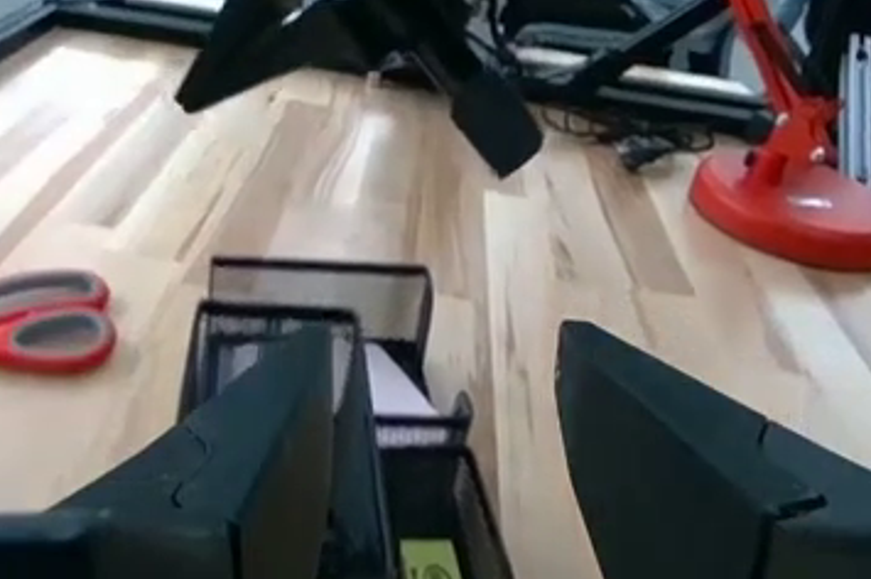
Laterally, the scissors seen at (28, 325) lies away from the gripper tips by 178 mm left.
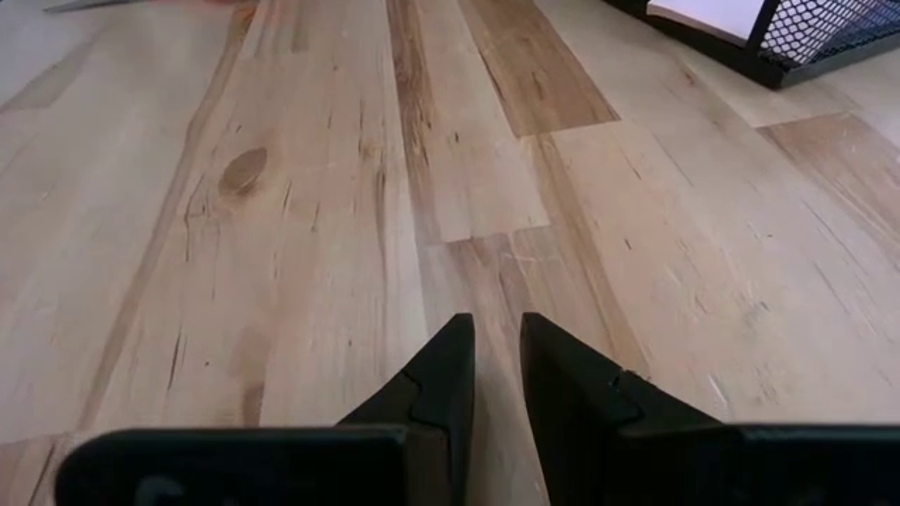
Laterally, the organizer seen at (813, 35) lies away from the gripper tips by 132 mm right.
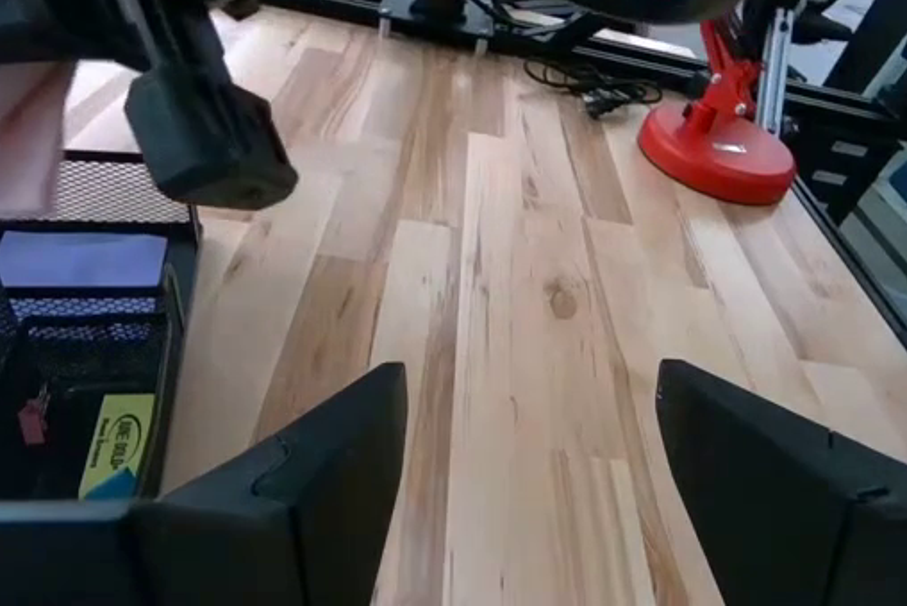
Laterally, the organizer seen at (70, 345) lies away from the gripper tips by 191 mm left.
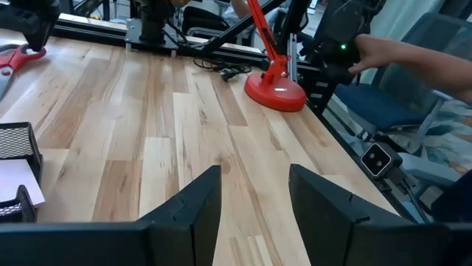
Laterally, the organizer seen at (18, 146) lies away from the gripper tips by 240 mm left.
